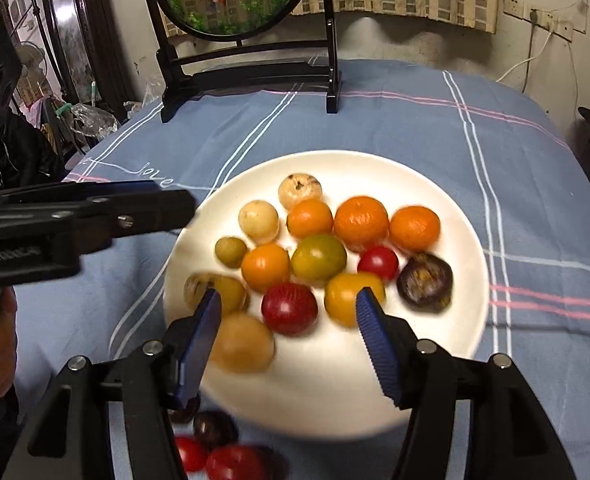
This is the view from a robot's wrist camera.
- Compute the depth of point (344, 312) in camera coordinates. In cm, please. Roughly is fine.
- 18 cm
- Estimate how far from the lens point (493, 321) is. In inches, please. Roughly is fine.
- 7 in
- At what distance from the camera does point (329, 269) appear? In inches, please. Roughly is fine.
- 8 in
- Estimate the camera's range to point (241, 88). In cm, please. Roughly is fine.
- 51 cm
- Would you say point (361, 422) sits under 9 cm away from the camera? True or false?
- False
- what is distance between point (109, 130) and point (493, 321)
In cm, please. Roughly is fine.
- 142 cm
